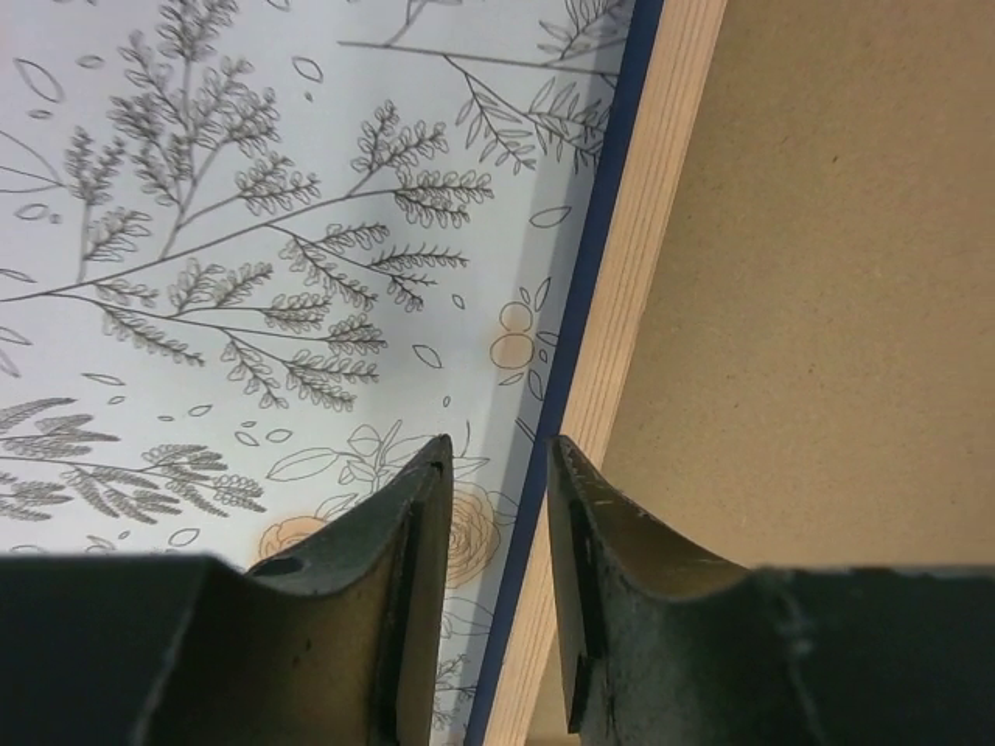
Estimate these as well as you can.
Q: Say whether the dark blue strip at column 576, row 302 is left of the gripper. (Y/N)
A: N
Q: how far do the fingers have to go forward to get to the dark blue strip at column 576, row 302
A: 0.042m
